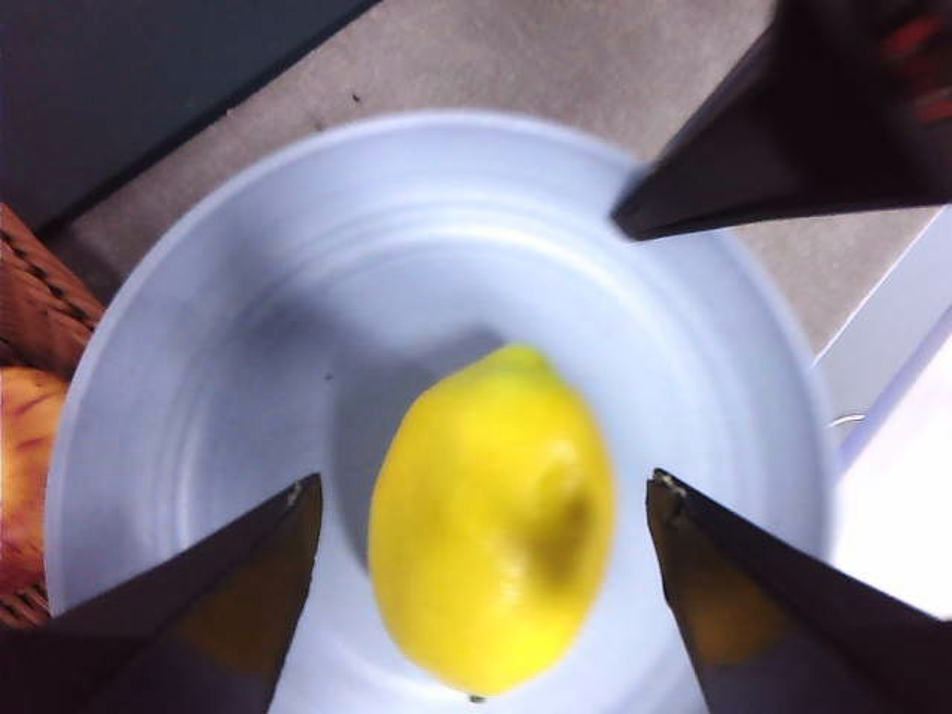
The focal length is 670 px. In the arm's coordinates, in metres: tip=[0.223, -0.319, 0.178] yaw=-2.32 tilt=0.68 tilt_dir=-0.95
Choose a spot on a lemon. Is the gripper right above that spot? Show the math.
Lemon: at (493, 545)
Where the gripper would land: (428, 536)
Offset right in the image ≈ -0.003 m
Offset up in the image ≈ -0.011 m
Image right, in the arm's axes = (cos(yaw), sin(yaw)) = (cos(-2.32), sin(-2.32)) = (-0.681, -0.732)
Image up, in the arm's axes = (-sin(yaw), cos(yaw)) = (0.732, -0.681)
Move = offset right × image right + offset up × image up = -0.003 × (-0.681, -0.732) + (-0.011) × (0.732, -0.681) = (-0.006, 0.010) m
Target = tip + move = (0.223, -0.319) + (-0.006, 0.010) = (0.217, -0.309) m
Distance to move = √((-0.006)² + 0.010²) = 0.012 m
Lined up (within 0.02 m)? 0.012 < 0.02, so yes
